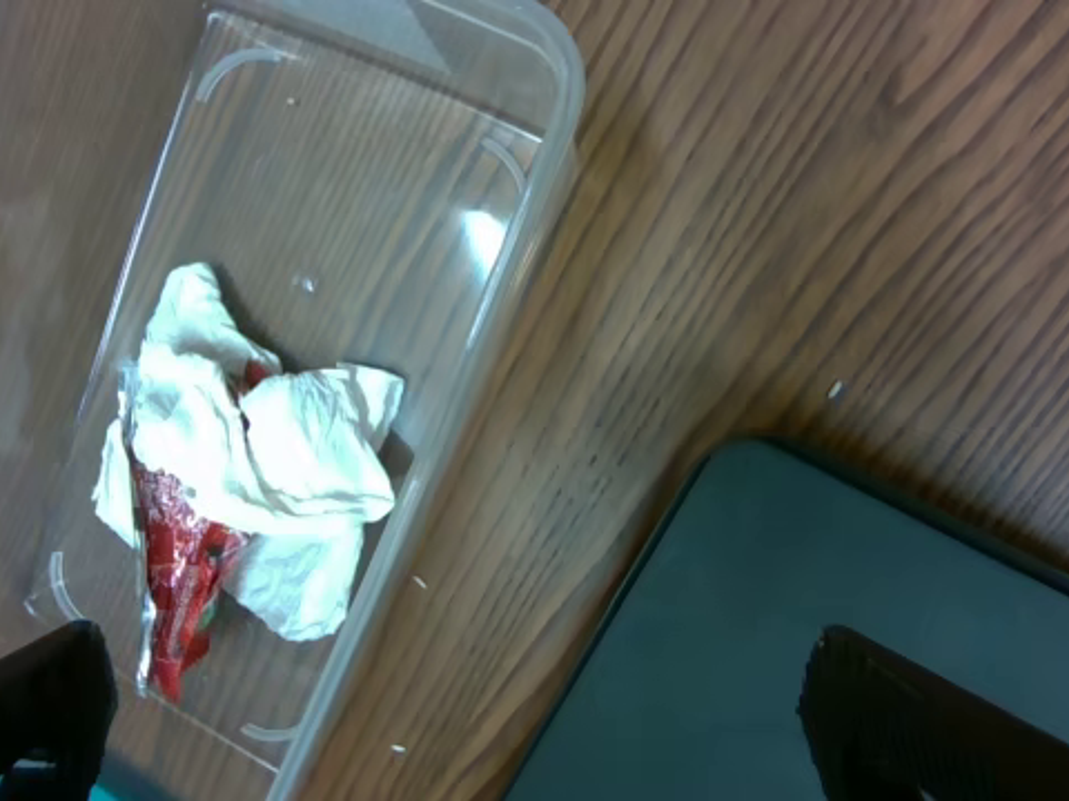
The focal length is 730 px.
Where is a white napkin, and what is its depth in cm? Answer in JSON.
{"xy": [286, 479], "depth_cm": 26.0}
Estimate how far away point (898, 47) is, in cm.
22.2
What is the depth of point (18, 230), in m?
0.265
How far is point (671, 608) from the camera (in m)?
0.260
